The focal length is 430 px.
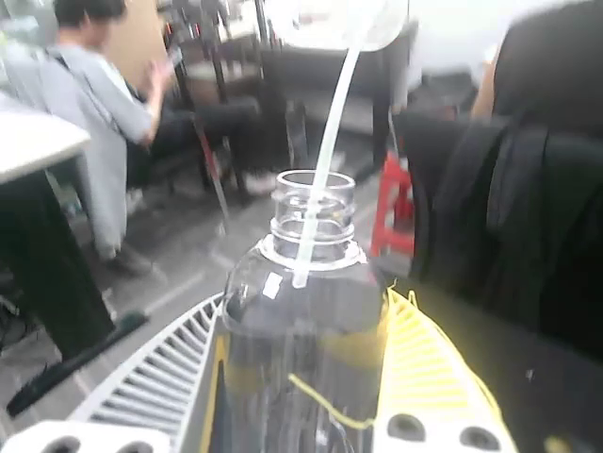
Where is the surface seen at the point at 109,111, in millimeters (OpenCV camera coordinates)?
(-727, -440, 1724)

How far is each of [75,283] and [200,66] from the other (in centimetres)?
172.0

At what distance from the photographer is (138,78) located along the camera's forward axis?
7.809ft

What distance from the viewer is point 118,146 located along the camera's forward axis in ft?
5.852

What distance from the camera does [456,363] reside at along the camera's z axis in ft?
0.304

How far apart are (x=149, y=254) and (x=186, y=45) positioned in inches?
51.82

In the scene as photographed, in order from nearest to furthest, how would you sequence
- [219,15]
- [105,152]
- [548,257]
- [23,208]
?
[548,257] < [23,208] < [105,152] < [219,15]

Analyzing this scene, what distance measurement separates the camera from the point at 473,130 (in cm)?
60.5

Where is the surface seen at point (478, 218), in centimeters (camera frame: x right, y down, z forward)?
(28.1, -0.5, 64.4)

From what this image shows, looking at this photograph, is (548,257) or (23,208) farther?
(23,208)

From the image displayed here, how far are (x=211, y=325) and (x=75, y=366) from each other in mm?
1736

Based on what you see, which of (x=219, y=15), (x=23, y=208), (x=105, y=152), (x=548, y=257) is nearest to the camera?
(x=548, y=257)

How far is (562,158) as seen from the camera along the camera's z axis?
1.726 feet

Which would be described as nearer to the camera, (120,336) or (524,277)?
(524,277)

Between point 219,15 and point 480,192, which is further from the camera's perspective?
point 219,15

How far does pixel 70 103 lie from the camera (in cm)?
164.0

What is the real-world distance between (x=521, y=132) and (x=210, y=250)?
1821 millimetres

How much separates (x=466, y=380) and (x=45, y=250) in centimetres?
148.6

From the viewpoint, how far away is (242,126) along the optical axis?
2.471 meters

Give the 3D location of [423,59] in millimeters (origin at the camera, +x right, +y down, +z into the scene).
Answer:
(709, -863, 2294)

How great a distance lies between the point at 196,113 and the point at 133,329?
3.750ft

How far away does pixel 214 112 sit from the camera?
2.347 metres

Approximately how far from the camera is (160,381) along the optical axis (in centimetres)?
8.9
